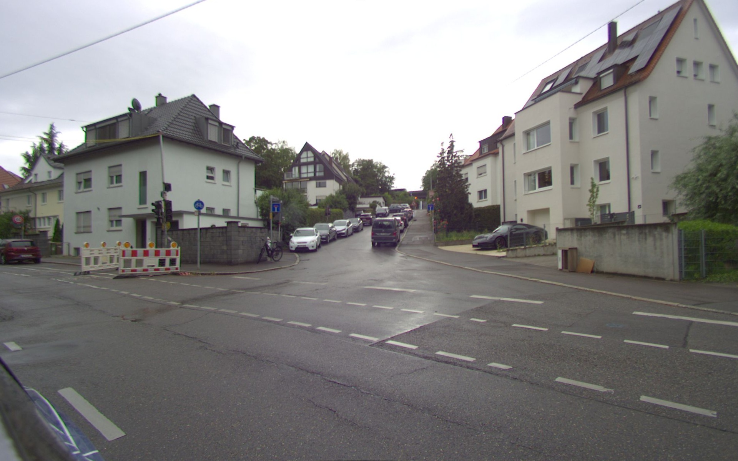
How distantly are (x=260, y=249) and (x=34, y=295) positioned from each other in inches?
358

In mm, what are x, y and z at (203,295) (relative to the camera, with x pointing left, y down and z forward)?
(4158, 1677, 9952)

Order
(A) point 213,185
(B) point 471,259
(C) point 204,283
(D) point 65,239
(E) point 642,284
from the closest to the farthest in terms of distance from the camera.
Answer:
(E) point 642,284 < (C) point 204,283 < (B) point 471,259 < (A) point 213,185 < (D) point 65,239

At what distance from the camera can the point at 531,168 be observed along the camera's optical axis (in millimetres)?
27570

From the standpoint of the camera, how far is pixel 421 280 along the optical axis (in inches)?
470

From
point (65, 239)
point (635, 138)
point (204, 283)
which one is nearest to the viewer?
point (204, 283)

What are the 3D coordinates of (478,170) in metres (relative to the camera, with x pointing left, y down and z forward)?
(-13.93, -6.83, 46.25)

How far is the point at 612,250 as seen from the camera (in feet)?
39.3

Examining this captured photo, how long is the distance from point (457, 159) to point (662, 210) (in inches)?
578

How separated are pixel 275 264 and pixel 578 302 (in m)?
13.6

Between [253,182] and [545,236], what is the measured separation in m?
22.2

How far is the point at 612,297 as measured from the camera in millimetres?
7963

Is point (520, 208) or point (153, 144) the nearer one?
point (153, 144)

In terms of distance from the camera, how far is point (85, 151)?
28.2 metres

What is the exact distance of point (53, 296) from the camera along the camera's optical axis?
10149mm

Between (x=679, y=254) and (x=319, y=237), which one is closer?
(x=679, y=254)

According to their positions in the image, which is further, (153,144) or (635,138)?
(153,144)

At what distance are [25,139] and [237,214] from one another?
16174 millimetres

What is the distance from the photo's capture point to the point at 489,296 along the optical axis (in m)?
8.35

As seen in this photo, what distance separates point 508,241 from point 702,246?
429 inches

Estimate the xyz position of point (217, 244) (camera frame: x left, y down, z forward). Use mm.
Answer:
(6738, 672, 17731)

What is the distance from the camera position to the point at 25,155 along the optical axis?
7281 centimetres

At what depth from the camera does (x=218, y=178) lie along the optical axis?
2819cm
